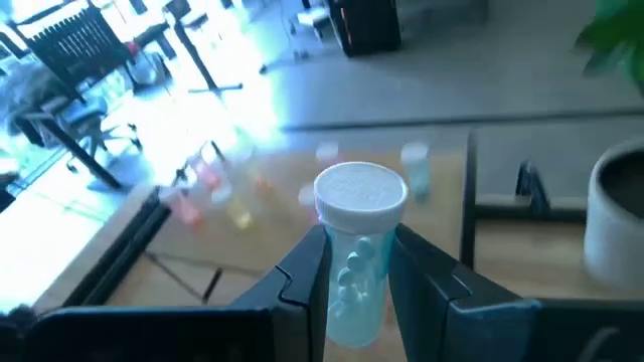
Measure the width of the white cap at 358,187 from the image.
2.7cm
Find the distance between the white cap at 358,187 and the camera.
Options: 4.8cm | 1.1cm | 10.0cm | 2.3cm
10.0cm
